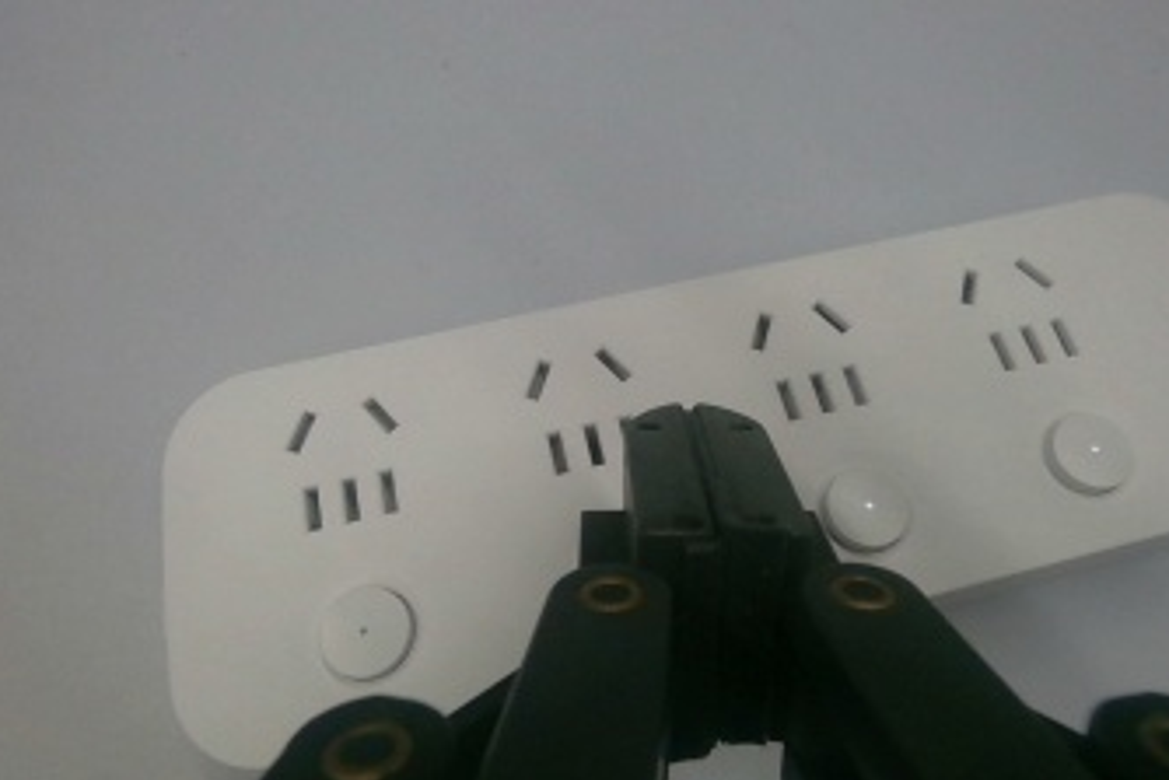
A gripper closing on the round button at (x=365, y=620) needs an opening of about 14 mm.
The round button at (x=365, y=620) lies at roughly 117 mm from the camera.
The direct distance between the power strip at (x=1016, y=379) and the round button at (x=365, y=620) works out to 119 mm.
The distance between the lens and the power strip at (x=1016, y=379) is 136 mm.
